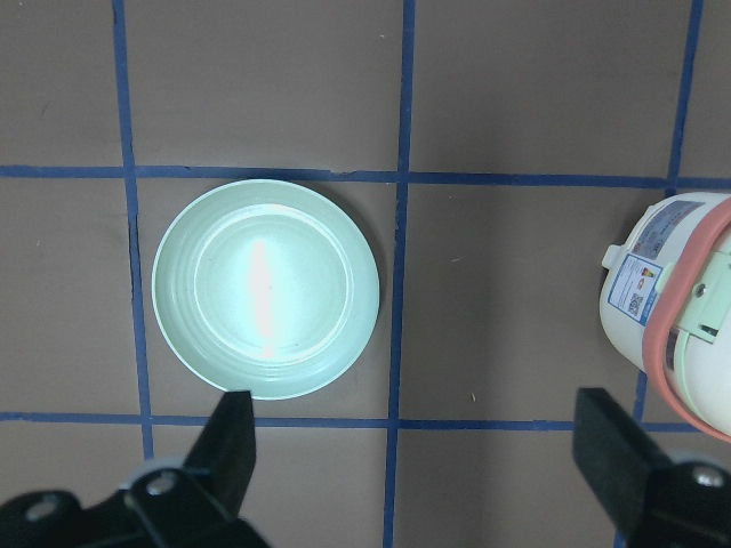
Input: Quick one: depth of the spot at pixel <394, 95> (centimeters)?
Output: Looking through the camera, the spot at pixel <394, 95> is about 46.4 cm away.
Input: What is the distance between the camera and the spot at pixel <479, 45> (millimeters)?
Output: The spot at pixel <479, 45> is at a depth of 459 mm.
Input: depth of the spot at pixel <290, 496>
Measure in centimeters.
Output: The spot at pixel <290, 496> sits 51.7 cm from the camera.
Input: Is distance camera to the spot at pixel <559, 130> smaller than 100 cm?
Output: yes
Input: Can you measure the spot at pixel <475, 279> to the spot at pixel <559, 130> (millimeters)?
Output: The Euclidean distance from the spot at pixel <475, 279> to the spot at pixel <559, 130> measures 151 mm.
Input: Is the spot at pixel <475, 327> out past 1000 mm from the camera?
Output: no
